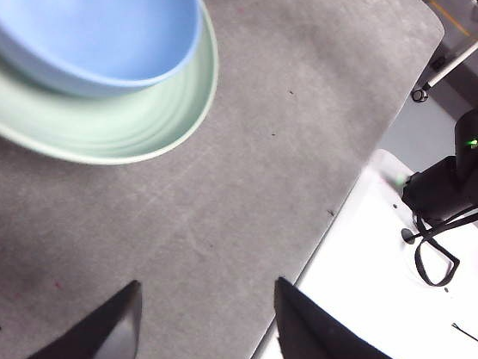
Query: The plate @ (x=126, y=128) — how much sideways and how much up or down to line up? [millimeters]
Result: Left: 69 mm, up: 11 mm.
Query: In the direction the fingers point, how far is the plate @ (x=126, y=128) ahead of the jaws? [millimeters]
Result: Approx. 217 mm.
